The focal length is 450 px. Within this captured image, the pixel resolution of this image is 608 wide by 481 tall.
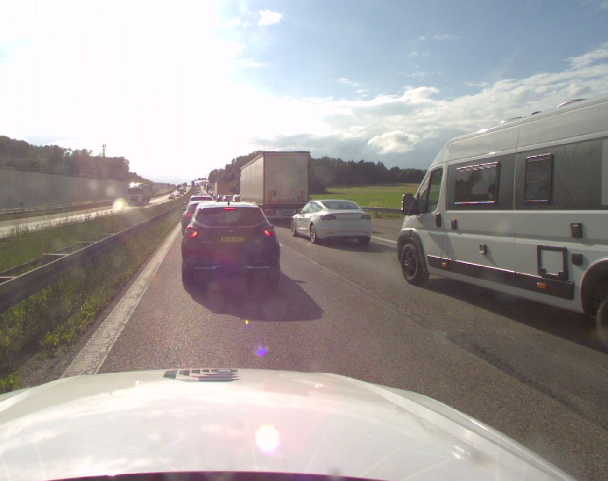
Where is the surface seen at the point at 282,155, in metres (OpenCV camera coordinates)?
(-1.40, -4.66, 25.30)

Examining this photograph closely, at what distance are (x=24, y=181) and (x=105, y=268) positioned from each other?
6090 centimetres

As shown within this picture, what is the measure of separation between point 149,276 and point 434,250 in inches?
198

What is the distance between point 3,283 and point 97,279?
239 centimetres

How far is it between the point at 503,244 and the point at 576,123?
5.26ft

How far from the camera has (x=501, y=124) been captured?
638 centimetres

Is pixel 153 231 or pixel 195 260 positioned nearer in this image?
pixel 195 260

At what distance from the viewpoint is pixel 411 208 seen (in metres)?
8.25

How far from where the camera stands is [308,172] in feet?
84.3

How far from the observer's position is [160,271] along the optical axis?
29.9ft

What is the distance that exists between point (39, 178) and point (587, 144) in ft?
237

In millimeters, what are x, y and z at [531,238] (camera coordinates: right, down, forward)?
(2387, -56, 5795)

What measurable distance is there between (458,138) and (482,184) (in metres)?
0.73

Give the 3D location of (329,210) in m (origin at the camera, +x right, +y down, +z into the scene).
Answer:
(0.62, -0.95, 14.84)

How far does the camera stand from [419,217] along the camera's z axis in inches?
326

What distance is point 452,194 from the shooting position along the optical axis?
732 cm

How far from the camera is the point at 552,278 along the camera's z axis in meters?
5.51

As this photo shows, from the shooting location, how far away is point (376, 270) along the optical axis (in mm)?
9925

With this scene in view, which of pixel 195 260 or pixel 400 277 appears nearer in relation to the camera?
pixel 195 260

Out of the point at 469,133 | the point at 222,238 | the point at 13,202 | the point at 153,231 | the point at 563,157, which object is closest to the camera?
the point at 563,157

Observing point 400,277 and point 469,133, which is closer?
point 469,133

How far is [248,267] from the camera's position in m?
7.49

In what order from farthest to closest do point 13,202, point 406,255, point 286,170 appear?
point 13,202, point 286,170, point 406,255
